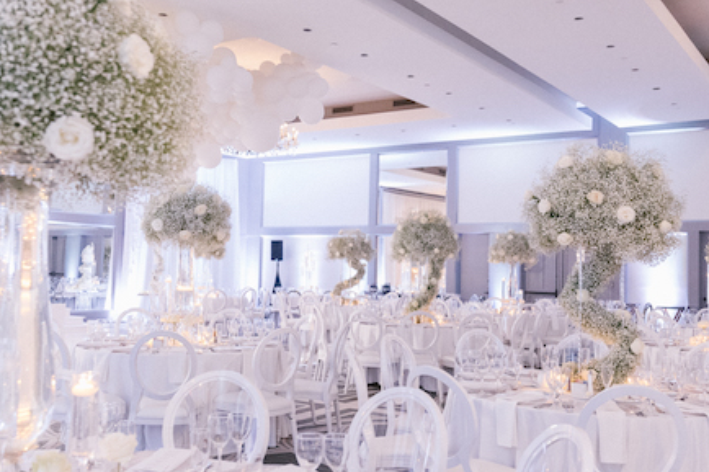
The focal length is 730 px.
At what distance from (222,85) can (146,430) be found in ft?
11.3

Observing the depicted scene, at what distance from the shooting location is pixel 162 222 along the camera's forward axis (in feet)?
26.0

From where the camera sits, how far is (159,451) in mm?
2658

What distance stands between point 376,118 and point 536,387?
1141 cm

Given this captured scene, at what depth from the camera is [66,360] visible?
5.17 m

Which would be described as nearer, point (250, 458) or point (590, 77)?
point (250, 458)

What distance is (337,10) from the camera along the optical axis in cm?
804

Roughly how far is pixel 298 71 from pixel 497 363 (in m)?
4.65

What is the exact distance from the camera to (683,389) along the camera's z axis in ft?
14.0

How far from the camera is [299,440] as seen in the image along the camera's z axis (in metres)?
2.34

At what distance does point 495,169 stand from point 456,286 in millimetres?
2877

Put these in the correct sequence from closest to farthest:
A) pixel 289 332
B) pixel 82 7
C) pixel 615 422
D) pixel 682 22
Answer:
pixel 82 7 < pixel 615 422 < pixel 289 332 < pixel 682 22

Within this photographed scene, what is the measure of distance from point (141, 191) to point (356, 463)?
4.32 feet

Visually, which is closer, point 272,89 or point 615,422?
point 615,422

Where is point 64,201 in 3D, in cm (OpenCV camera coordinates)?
(-76, -9, 194)

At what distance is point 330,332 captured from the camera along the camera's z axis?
11139mm

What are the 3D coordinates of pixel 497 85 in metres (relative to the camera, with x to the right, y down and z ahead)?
(2.24, -2.35, 11.45)

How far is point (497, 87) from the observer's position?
1156 centimetres

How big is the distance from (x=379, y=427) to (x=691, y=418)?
1.55 m

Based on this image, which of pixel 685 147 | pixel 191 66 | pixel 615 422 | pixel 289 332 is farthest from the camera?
pixel 685 147

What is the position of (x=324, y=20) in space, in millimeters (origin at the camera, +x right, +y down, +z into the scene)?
(-341, -2453, 8368)

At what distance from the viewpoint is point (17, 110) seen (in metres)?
1.62

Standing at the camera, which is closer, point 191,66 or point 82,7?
point 82,7
